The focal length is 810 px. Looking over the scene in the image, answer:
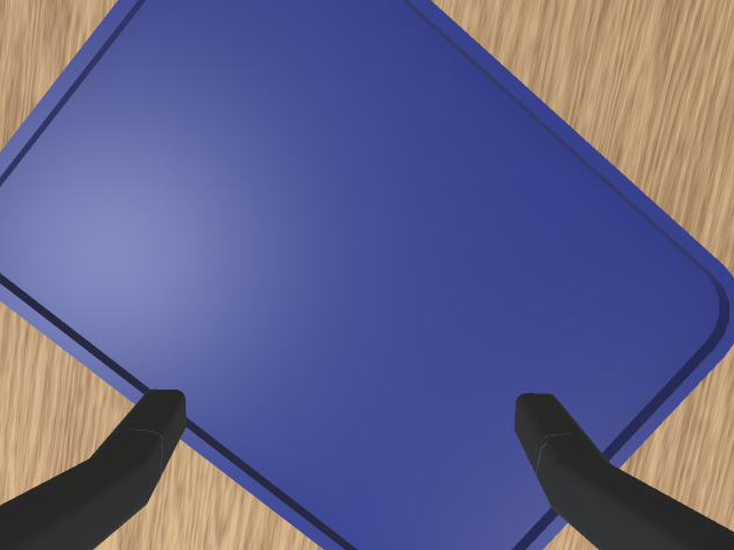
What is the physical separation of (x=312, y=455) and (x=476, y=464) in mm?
75

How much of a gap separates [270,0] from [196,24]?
3.2 cm

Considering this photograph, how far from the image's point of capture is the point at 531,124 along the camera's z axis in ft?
1.143

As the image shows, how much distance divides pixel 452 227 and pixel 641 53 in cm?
10.9

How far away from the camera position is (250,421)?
1.197 feet

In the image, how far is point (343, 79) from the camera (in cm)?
34.1

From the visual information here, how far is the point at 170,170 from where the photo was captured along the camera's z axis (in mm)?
344

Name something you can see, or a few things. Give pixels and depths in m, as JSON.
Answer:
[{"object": "tray", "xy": [345, 261], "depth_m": 0.355}]

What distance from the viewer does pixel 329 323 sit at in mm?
359

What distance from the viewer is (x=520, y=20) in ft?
1.127

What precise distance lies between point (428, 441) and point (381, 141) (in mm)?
137

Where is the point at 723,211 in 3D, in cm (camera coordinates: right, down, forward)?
(15.7, -2.8, 36.2)

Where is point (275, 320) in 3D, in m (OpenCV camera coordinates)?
(-0.040, 0.020, 0.358)

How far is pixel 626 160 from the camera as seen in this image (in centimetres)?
35.6

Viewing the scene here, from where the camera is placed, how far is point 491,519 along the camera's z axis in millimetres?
379
